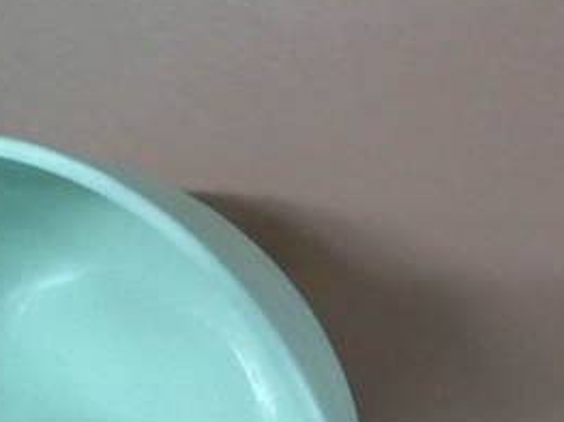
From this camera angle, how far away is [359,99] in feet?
0.625

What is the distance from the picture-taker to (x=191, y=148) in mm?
203

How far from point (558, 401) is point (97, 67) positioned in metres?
0.134

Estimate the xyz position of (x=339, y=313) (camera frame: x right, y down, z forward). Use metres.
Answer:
(0.014, 0.024, 0.197)

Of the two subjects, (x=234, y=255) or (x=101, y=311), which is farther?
(x=101, y=311)

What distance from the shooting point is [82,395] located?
7.74 inches

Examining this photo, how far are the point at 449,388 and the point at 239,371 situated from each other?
0.049 metres

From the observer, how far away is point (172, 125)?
203 millimetres

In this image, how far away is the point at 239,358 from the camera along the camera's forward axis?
0.186m

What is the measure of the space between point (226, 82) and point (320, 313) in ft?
0.193

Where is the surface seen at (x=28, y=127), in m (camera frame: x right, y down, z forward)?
(-0.060, -0.021, 0.213)

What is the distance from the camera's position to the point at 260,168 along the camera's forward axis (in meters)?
0.199

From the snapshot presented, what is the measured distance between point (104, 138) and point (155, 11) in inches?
1.29

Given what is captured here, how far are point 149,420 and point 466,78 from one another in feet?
0.345

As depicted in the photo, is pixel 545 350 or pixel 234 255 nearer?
pixel 234 255

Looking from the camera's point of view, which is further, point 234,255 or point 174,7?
point 174,7

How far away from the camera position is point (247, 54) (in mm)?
197

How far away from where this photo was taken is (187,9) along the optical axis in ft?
0.654

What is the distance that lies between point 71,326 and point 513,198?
0.102 meters

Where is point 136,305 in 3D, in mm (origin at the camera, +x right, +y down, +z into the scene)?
(-31, 20, 190)

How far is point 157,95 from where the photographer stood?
0.668 feet
